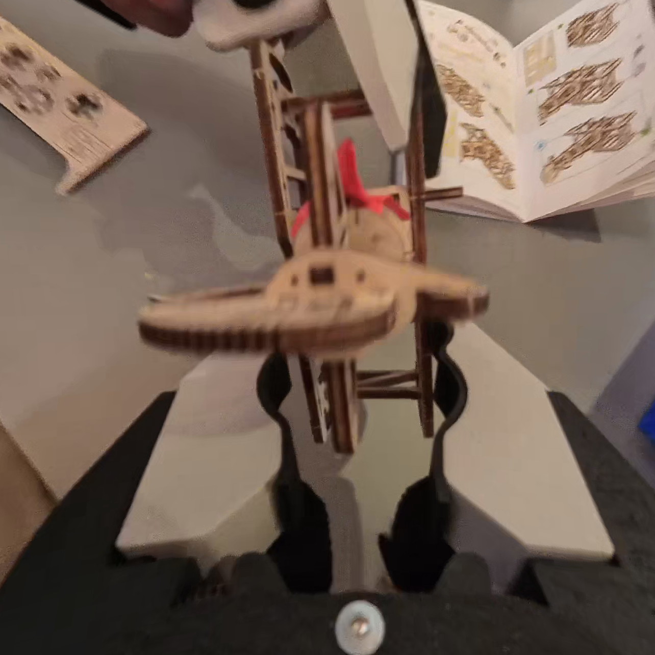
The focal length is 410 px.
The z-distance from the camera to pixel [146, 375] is 218 mm.
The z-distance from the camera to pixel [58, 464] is 201 mm.
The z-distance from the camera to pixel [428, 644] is 45 mm.
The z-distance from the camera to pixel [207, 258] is 243 mm.
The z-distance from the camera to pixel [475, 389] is 89 mm.
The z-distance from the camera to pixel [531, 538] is 59 mm.
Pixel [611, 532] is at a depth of 58 mm.
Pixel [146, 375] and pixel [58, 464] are 54 mm apart.
